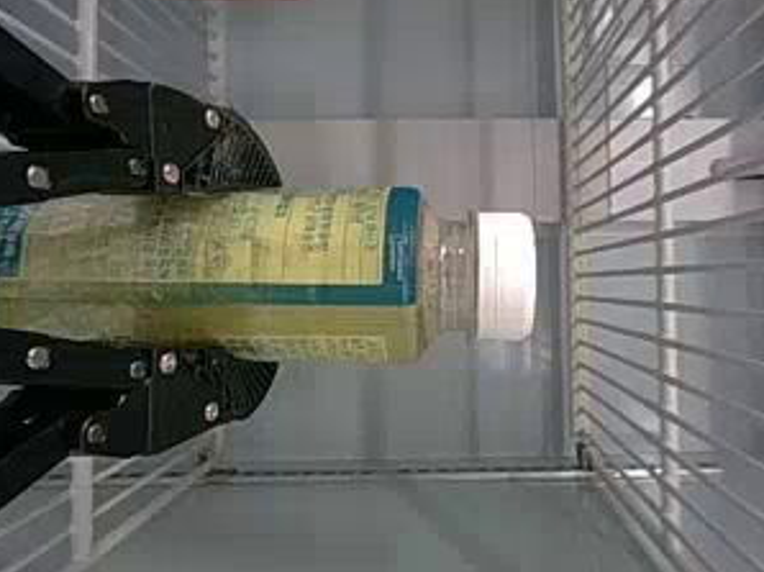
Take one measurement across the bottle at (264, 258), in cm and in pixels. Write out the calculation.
Physical size ≈ 4.8 cm
Opposite edges: (264, 193), (264, 357)
Apparent size = 357 - 193 = 164 px
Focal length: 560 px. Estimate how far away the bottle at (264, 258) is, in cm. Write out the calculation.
Depth = focal length · physical size / apparent size = 560 · 4.8 / 164 = 16.4 cm
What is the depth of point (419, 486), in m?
0.39
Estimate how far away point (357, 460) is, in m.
0.45
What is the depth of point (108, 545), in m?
0.28
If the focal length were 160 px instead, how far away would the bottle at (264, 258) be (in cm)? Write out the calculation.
Depth = focal length · physical size / apparent size = 160 · 4.8 / 164 = 4.7 cm
